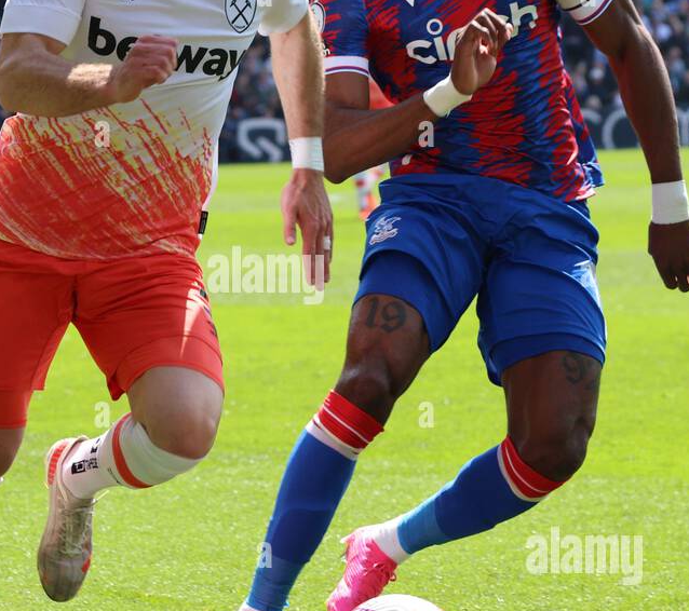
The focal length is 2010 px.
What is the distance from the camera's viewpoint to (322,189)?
5.40m

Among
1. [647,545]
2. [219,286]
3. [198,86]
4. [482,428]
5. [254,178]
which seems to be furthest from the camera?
[254,178]

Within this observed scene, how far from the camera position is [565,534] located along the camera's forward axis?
6914mm

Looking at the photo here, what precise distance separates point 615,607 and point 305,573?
112cm

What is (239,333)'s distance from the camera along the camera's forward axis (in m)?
13.2

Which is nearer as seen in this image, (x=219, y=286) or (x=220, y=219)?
(x=219, y=286)

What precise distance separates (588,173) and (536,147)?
0.25 meters

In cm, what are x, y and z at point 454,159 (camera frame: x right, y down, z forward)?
(32, -42, 585)

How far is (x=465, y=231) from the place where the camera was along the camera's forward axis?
18.8 feet

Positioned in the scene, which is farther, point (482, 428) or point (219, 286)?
point (219, 286)

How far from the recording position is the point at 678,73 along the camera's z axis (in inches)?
1609

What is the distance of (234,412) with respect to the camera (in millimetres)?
9794

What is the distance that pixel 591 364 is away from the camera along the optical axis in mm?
5608

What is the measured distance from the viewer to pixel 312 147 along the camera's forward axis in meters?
5.46

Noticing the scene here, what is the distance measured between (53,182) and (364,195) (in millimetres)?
17327

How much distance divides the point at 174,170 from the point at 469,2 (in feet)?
3.67

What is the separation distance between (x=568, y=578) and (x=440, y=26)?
1799 millimetres

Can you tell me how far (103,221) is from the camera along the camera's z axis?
16.9 feet

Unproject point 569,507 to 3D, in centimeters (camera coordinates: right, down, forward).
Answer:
(83, 74, 741)

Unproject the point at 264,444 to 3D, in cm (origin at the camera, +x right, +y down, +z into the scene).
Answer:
(-36, 62, 891)

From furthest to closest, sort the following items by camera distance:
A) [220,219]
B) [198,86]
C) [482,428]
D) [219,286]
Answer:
1. [220,219]
2. [219,286]
3. [482,428]
4. [198,86]

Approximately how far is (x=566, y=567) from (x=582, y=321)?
3.85 ft

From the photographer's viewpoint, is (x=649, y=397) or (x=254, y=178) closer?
(x=649, y=397)
